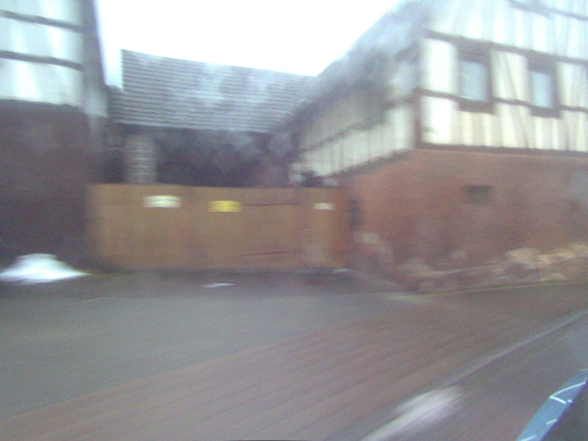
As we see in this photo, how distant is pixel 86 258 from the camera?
7.46 meters

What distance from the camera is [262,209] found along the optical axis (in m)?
8.76

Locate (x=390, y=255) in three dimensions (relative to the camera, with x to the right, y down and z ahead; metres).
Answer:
(2.02, 0.70, 7.82)

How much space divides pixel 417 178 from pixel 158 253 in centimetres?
562

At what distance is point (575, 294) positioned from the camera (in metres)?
7.19

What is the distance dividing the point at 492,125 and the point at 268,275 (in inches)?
222

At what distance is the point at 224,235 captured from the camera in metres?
8.46

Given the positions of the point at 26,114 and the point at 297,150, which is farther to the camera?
the point at 297,150

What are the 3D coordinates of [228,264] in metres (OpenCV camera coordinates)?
(-1.54, 1.00, 8.49)

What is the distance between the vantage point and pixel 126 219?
7.72 m

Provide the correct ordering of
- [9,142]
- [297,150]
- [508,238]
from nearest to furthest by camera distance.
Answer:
1. [9,142]
2. [508,238]
3. [297,150]

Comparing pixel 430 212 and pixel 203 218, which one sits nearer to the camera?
pixel 430 212

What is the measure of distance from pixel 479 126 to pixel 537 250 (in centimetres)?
293

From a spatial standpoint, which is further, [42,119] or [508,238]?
[508,238]

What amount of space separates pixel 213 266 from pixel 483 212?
582cm

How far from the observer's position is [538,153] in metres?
8.21

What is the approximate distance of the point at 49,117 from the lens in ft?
23.3

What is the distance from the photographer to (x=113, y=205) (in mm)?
7653

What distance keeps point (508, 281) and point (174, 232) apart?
7.17 metres

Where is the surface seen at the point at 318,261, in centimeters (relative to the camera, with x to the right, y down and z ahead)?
(61, 99, 923)

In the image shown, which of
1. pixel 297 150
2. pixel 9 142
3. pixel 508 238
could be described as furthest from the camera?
pixel 297 150

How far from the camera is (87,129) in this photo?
7.39 metres

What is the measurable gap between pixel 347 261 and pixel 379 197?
6.78 ft
